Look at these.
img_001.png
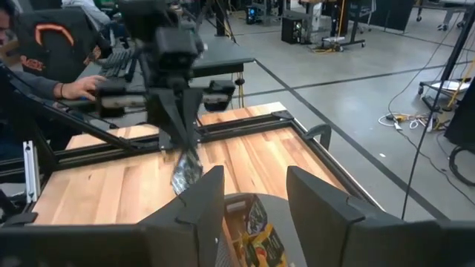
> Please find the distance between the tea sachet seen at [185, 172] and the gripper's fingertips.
184 mm
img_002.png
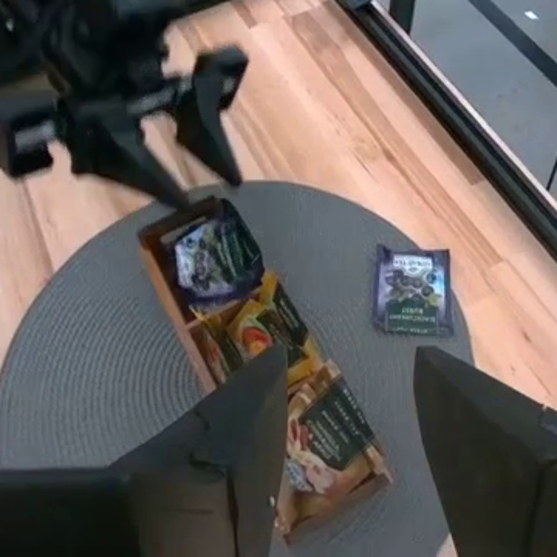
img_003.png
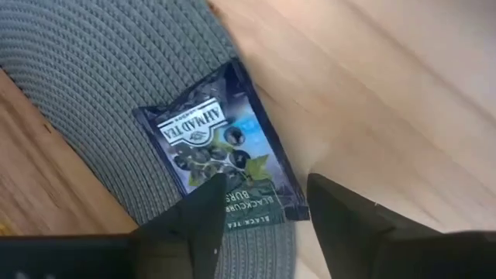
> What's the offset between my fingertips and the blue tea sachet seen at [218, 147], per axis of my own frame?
22 mm left, 15 mm up, 5 mm forward
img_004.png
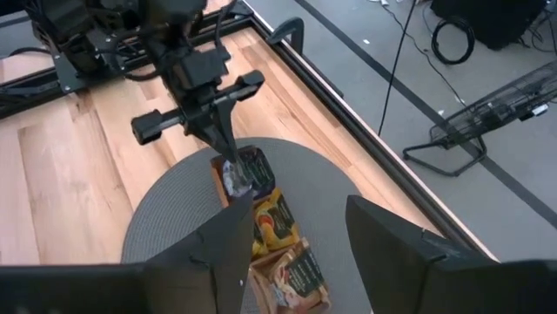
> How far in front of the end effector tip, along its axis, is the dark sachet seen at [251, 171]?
260 mm
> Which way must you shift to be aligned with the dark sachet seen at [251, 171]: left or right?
left
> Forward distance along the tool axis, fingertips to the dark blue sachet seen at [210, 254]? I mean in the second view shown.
257 mm
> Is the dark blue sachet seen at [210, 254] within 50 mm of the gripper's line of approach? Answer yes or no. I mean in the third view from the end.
no
